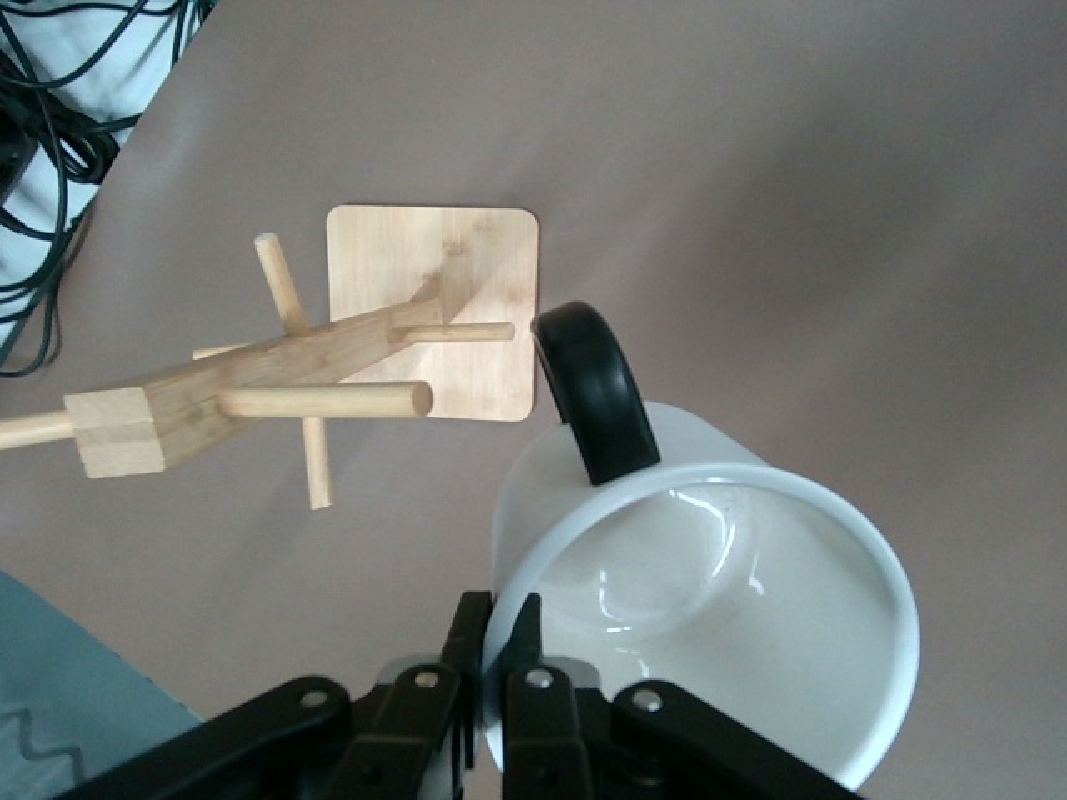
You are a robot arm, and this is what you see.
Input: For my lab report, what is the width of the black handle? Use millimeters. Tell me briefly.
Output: 16 millimetres
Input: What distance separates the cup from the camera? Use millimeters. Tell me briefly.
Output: 209 millimetres, roughly.
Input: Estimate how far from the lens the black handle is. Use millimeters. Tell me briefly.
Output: Close to 130 millimetres.
